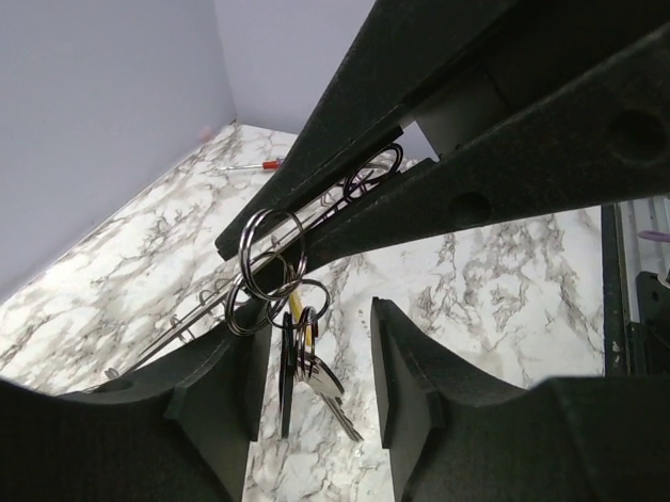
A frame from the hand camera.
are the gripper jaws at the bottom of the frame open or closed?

They're open, with a clear gap between them.

checking depth order, pixel 174,240 or pixel 172,306 nearer the camera?

pixel 172,306

Guess how far pixel 439,308 is from the lens. Use millimeters. Roughly is fine. Digits only.

515

What depth would a depth sensor at the camera report for the point seen at 256,165 (millimeters)? Roughly is fine. Digits only.

755

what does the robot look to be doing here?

Handling a bunch of small tools on metal rings

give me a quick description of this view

A wrist-camera view of dark gripper jaws over a white marbled surface, with metal rings and small tools bunched near the jaws, a thin red-handled tool lying behind, and dark robot arm parts across the top right.

